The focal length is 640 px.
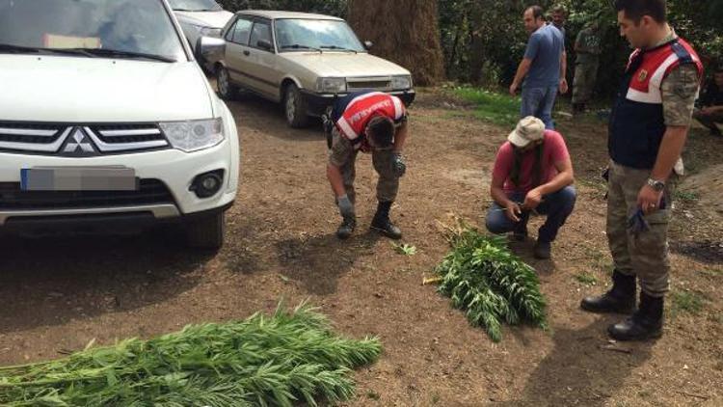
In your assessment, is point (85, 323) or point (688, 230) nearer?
point (85, 323)

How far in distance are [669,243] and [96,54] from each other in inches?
181

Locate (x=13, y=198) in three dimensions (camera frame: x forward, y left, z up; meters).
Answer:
(3.27, 1.78, 0.03)

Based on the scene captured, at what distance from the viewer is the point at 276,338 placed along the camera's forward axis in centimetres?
309

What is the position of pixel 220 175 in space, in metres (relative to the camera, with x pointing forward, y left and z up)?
(3.79, 0.84, 0.17)

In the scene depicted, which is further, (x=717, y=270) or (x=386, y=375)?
(x=717, y=270)

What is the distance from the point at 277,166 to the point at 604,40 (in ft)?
29.1

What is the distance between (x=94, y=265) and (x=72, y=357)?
1.41 meters

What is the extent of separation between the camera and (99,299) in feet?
12.3

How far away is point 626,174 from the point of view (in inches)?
140

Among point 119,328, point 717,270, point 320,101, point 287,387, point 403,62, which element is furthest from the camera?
point 403,62

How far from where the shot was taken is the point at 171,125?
358 cm

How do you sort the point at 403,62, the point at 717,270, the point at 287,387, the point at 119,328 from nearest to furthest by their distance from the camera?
the point at 287,387 < the point at 119,328 < the point at 717,270 < the point at 403,62

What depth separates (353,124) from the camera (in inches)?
176

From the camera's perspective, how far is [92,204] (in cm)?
341

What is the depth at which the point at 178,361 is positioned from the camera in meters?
2.77

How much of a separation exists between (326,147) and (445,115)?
3.13m

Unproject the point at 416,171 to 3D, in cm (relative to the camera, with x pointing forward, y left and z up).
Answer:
(698, -60, 35)

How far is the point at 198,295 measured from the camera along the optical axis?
3881 mm

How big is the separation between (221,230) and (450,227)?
183 cm

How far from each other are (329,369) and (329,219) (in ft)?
7.47

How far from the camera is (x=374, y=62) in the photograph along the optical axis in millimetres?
8930

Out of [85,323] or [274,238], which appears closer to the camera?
[85,323]
